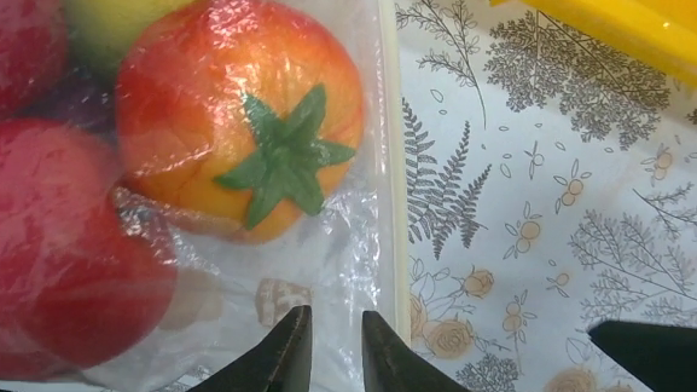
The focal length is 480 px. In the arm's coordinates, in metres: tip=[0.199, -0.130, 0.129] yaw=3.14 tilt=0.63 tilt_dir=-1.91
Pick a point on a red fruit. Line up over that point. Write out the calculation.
Red fruit: pixel (63, 292)
Where the gripper would land: (288, 238)
Error right in the image ≈ -0.072 m
Error up in the image ≈ 0.019 m (measured in the arm's xy plane; from this camera angle, the point appears below the landing spot)
Image right, in the arm's axes = (cos(yaw), sin(yaw)) = (cos(3.14), sin(3.14)) = (-1.000, 0.002)
Image up, in the arm's axes = (-sin(yaw), cos(yaw)) = (-0.002, -1.000)
Move = error right × image right + error up × image up = -0.072 × (-1.000, 0.002) + 0.019 × (-0.002, -1.000) = (0.072, -0.019) m
Target = tip + move = (0.199, -0.130) + (0.072, -0.019) = (0.271, -0.149) m
Length of the move = √(0.072² + (-0.019)²) = 0.074 m
Already lined up (within 0.02 m)? 0.074 ≥ 0.02, so no
